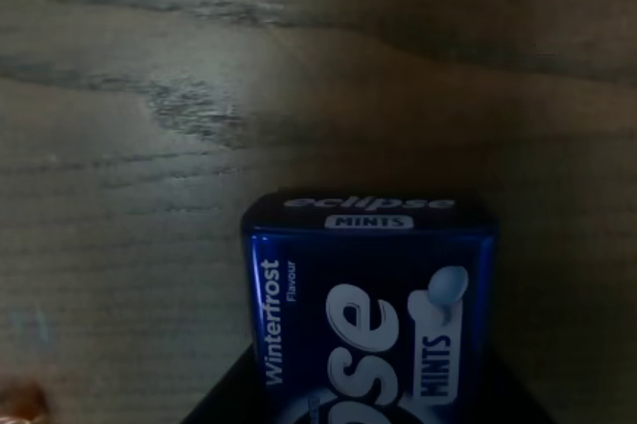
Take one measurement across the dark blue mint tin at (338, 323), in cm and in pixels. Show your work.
Actual size ≈ 3.3 cm
Opposite edges: (253, 323), (485, 323)
Size in the image = 485 - 253 = 232 px
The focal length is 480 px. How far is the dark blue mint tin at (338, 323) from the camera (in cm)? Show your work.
Depth = focal length * actual size / size in the image = 480 * 3.3 / 232 = 6.8 cm
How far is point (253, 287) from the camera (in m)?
0.068
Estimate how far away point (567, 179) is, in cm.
8.7
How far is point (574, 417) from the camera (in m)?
0.099
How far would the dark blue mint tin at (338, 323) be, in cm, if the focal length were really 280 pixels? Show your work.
Depth = focal length * actual size / size in the image = 280 * 3.3 / 232 = 4.0 cm
